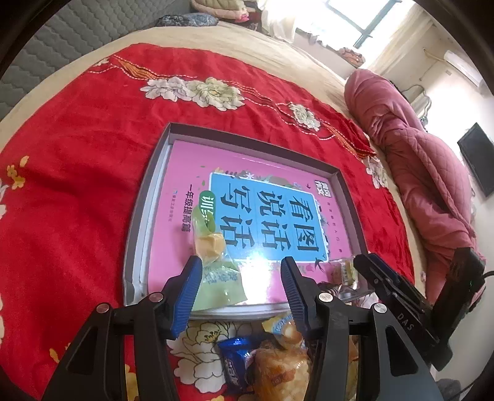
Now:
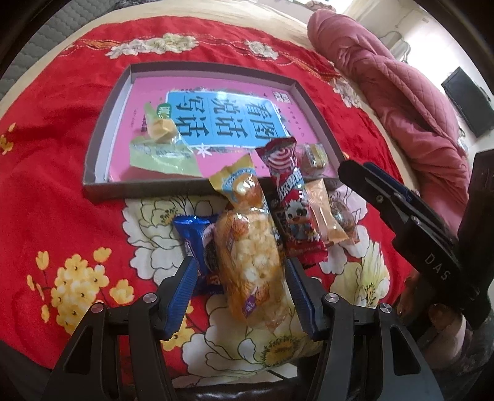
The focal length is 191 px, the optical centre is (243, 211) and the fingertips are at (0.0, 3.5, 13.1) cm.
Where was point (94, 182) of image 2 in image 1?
[133, 298]
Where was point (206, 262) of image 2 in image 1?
[245, 379]
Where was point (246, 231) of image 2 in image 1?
[292, 378]
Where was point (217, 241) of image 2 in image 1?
[259, 367]
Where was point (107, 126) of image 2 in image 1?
[143, 216]
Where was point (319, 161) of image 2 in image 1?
[350, 279]
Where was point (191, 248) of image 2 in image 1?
[233, 367]
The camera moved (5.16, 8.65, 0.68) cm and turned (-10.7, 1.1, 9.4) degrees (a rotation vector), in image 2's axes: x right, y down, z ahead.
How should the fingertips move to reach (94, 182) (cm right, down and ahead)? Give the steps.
Same point in image 1: (133, 298)
Lens distortion: too large to triangulate
Estimated depth ~ 13.2 cm
Right of the camera ~ -13.4 cm
Down from the camera ~ -2.6 cm
Offset = (right, down, depth) - fingertips = (-13.4, -2.6, 13.2) - (0.0, 3.5, 13.1) = (-13.4, -6.1, 0.1) cm
Is that point where the fingertips would close? no
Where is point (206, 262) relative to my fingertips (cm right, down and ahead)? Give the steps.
Same point in image 1: (245, 379)
Lens distortion: too large to triangulate
Estimated depth ~ 14.4 cm
Right of the camera ~ -2.9 cm
Down from the camera ~ 4.0 cm
Offset = (right, down, depth) - fingertips = (-2.9, 4.0, 14.4) - (0.0, 3.5, 13.1) = (-2.9, 0.5, 1.3) cm
Is that point where the fingertips would close? maybe
